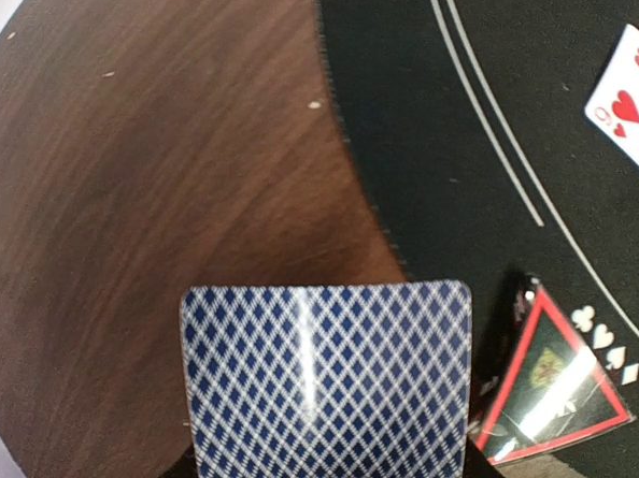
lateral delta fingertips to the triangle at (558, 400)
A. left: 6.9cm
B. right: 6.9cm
B. right: 6.9cm
